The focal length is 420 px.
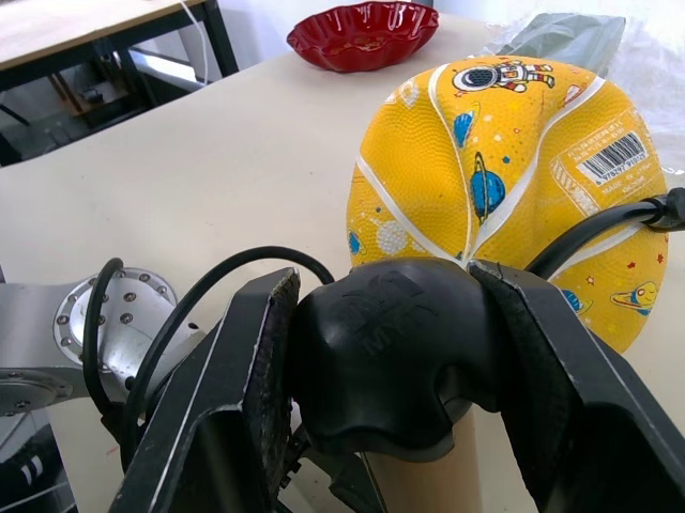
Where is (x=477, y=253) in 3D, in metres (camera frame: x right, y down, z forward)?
(0.054, 0.001, 0.164)

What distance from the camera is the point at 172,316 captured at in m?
0.177

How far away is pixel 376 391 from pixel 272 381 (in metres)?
0.018

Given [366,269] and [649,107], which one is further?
[649,107]

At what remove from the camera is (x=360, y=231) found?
22.6cm

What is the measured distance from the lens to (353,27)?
28.62 inches

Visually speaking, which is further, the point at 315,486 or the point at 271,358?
the point at 315,486

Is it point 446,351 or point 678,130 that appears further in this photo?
point 678,130

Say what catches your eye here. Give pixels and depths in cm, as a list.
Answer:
- black T-handle (389, 354): 7.0 cm

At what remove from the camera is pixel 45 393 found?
205mm

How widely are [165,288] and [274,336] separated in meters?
0.172

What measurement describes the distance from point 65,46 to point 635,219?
132.6 centimetres

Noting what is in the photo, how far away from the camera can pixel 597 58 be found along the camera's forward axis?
1.364ft

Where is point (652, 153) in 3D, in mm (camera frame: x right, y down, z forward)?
(138, -43, 183)

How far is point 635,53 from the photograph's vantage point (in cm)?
42.5

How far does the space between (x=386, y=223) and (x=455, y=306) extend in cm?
13.5

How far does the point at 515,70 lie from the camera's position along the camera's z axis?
0.178 metres

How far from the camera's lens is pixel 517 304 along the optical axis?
0.073m
